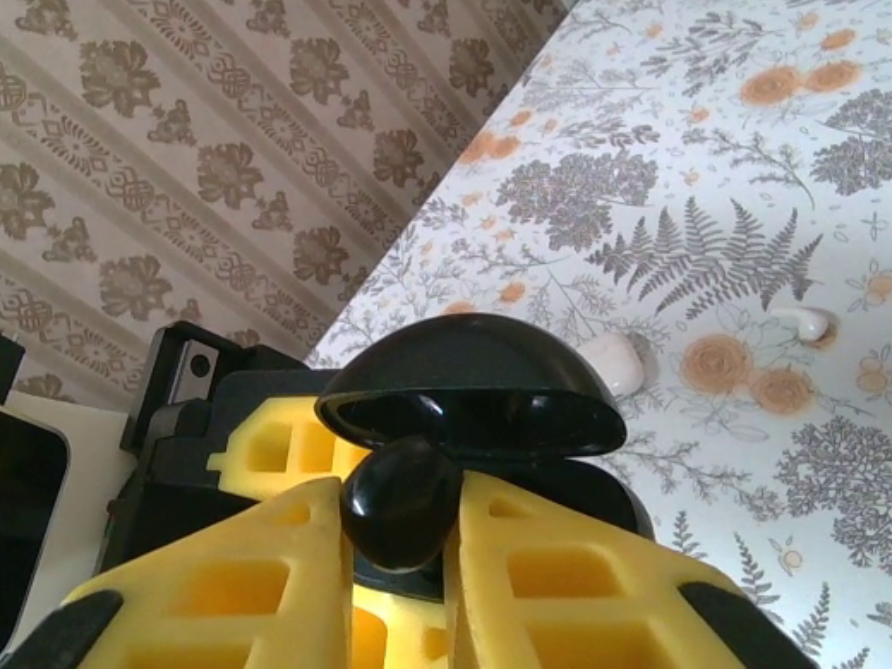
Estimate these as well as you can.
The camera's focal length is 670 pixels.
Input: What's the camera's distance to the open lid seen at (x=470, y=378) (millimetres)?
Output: 92 millimetres.
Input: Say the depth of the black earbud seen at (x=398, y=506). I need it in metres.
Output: 0.077 metres.
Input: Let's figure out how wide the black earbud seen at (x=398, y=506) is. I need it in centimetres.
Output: 1.3 centimetres.
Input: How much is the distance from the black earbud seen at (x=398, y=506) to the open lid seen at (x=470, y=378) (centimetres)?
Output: 2.2 centimetres.
